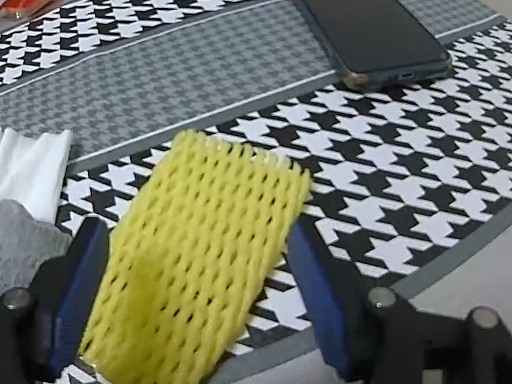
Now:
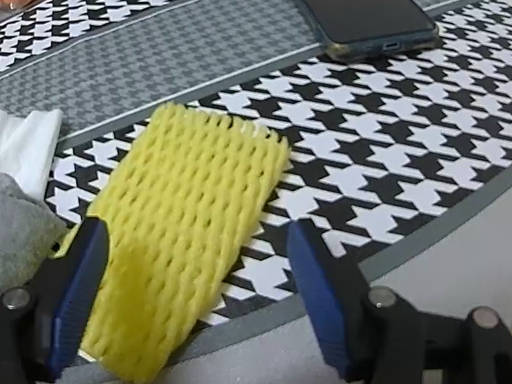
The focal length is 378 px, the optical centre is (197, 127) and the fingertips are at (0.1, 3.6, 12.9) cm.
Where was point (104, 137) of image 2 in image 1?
[120, 161]
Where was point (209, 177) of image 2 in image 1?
[235, 209]
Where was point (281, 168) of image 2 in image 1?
[303, 200]
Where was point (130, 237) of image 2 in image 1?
[155, 268]
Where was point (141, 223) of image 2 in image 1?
[167, 254]
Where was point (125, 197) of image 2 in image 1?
[148, 226]
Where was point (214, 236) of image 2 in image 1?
[240, 268]
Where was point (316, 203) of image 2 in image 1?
[336, 234]
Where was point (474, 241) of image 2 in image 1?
[483, 270]
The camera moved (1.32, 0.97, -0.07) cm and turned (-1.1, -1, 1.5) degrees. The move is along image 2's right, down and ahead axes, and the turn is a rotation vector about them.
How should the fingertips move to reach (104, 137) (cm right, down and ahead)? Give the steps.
Match in image 1: (120, 161)
Lens distortion: small
Corrected for the turn = (120, 161) rotated by (1.1, 1, -1.5) degrees = (128, 156)
Disparity in x = 128 − 104 = 24 px
Pixels from centre = 128 − 197 = -69 px
Depth = (focal length × move right − pixels from centre × move ahead) / disparity = (378 × 1.32 − (-69) × (-0.07)) / 24 = (498.96 − 4.83) / 24 = 494.13 / 24 = 20.6 cm
Right of the camera = (x − centre x) × depth / focal length = (104 − 197) × 20.6 / 378 = -5.1 cm
Down from the camera = (y − centre y) × depth / focal length = (137 − 127) × 20.6 / 378 = 0.5 cm
From the fingertips = (right, down, depth) − fingertips = (-5.1, 0.5, 20.6) − (0.1, 3.6, 12.9) = (-5.2, -3.1, 7.7) cm
Between the fingers? no
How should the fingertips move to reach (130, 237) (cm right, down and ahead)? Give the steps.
Match in image 1: (155, 268)
Lens distortion: small
Corrected for the turn = (155, 268) rotated by (1.1, 1, -1.5) degrees = (166, 261)
Disparity in x = 166 − 130 = 36 px
Pixels from centre = 166 − 197 = -31 px
Depth = (focal length × move right − pixels from centre × move ahead) / disparity = (378 × 1.32 − (-31) × (-0.07)) / 36 = (498.96 − 2.17) / 36 = 496.79 / 36 = 13.8 cm
Right of the camera ≈ -2.6 cm
Down from the camera ≈ 4.2 cm
From the fingertips = (right, down, depth) − fingertips = (-2.6, 4.2, 13.8) − (0.1, 3.6, 12.9) = (-2.7, 0.6, 0.9) cm
Between the fingers? maybe
